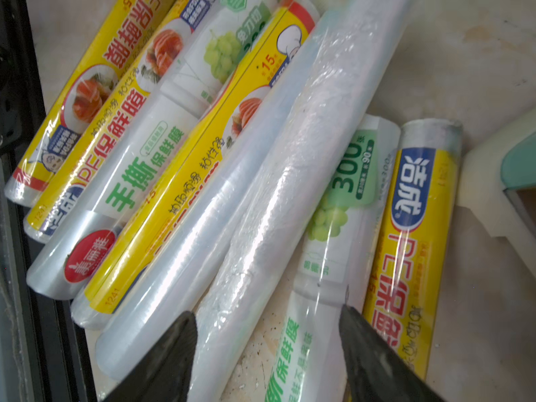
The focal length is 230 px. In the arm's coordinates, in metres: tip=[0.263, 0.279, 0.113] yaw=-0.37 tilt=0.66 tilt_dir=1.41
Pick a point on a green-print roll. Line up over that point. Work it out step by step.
Green-print roll: at (343, 216)
Where the gripper would land: (286, 279)
Offset right in the picture ≈ 0.042 m
Offset up in the picture ≈ 0.046 m
Picture right, in the arm's axes = (cos(yaw), sin(yaw)) = (cos(-0.37), sin(-0.37)) = (0.932, -0.362)
Picture up, in the arm's axes = (-sin(yaw), cos(yaw)) = (0.362, 0.932)
Move = offset right * picture right + offset up * picture up = 0.042 * (0.932, -0.362) + 0.046 * (0.362, 0.932) = (0.056, 0.028) m
Target = tip + move = (0.263, 0.279) + (0.056, 0.028) = (0.319, 0.307) m
Length of the move = sqrt(0.056^2 + 0.028^2) = 0.063 m
Lined up before the move (within 0.02 m)? 0.063 >= 0.02, so no
